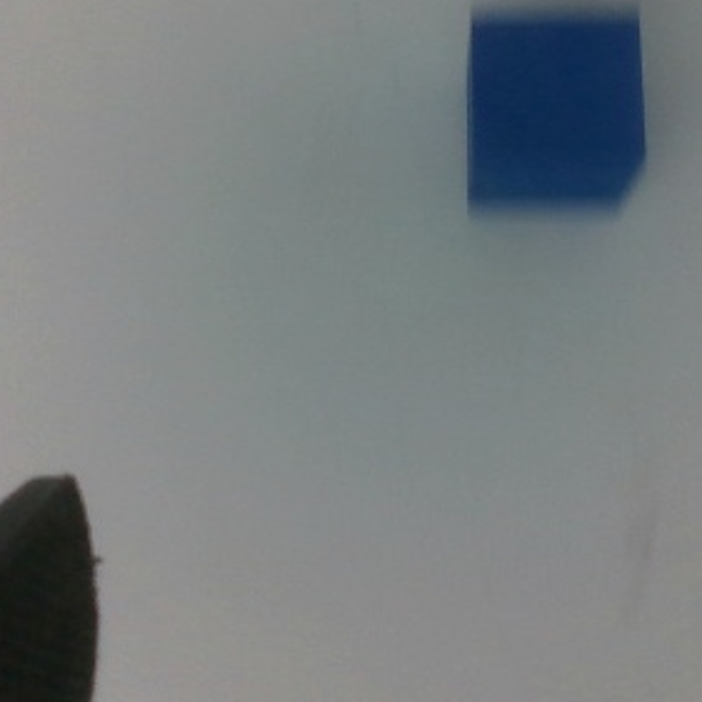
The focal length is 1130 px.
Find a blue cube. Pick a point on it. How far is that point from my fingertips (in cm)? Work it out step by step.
Where the fingertips would meet: pixel (455, 529), depth: about 11.9 cm
Blue cube: pixel (558, 108), depth: about 30.4 cm
Ahead = object depth - fingertip depth = 30.4 - 11.9 = 18.5 cm
Right of the fingertips: about 3.4 cm
Down from the fingertips: about -6.9 cm
Total distance = sqrt(ahead^2 + right^2 + down^2) = sqrt(18.5^2 + 3.4^2 + (-6.9)^2) = 20.0 cm
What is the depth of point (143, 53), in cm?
36.5
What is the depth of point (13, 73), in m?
0.364
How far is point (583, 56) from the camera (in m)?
0.307
